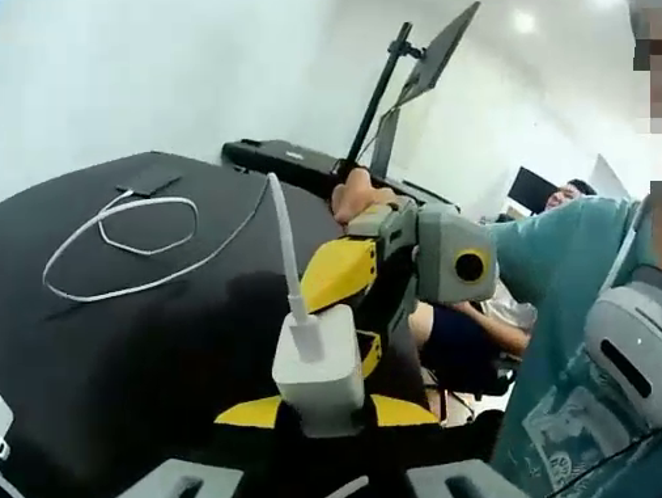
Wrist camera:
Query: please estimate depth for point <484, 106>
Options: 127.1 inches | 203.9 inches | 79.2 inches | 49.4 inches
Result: 79.2 inches
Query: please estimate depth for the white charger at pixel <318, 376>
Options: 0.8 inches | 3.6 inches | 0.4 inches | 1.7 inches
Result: 3.6 inches
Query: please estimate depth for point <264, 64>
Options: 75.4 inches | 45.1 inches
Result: 45.1 inches
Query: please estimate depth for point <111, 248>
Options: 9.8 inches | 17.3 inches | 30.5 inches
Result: 9.8 inches
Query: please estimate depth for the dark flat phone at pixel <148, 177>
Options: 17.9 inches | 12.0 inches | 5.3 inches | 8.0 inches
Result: 17.9 inches
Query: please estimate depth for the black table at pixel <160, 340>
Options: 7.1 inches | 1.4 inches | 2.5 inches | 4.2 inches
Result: 7.1 inches
